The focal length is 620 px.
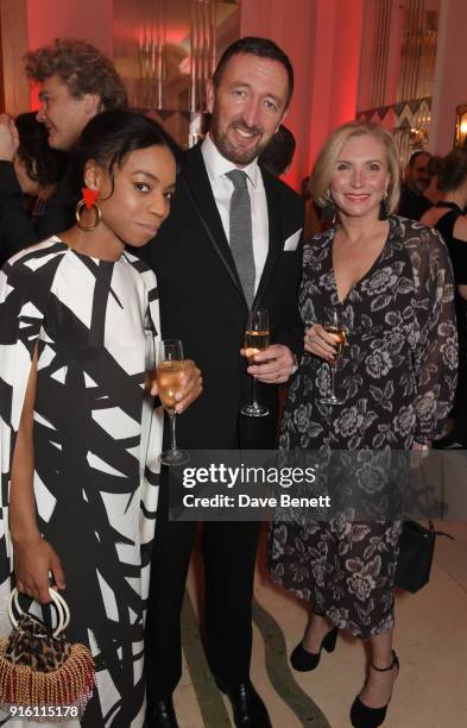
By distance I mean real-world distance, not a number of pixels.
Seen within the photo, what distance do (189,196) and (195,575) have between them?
194cm

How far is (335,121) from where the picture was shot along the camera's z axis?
961 centimetres

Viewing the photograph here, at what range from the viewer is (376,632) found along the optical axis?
6.93 feet

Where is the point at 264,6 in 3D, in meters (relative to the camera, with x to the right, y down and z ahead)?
(0.44, -5.11, 8.83)

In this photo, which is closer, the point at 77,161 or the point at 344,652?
the point at 77,161

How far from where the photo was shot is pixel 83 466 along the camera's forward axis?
4.90ft

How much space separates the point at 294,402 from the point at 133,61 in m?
7.81

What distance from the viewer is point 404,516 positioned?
218 cm

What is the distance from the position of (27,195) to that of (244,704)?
7.33 feet

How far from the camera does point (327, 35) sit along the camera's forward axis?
362 inches

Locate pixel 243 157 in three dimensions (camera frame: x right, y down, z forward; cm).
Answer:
(3, -61, 183)

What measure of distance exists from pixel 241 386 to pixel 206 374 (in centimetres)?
12

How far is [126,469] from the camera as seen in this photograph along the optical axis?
5.15ft

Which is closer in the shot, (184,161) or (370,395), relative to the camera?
(184,161)

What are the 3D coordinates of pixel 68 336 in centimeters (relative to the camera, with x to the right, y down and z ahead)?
(-38, -6, 142)

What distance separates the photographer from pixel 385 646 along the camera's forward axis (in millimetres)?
2162

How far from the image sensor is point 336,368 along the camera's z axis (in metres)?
2.07

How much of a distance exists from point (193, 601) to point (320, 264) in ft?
5.33

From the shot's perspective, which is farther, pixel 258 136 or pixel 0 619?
pixel 258 136

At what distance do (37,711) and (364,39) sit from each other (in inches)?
370

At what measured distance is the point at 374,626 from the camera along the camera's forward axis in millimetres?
2105

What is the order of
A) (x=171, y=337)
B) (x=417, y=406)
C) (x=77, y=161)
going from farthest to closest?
(x=417, y=406) → (x=171, y=337) → (x=77, y=161)

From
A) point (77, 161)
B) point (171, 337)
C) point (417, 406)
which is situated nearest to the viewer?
point (77, 161)
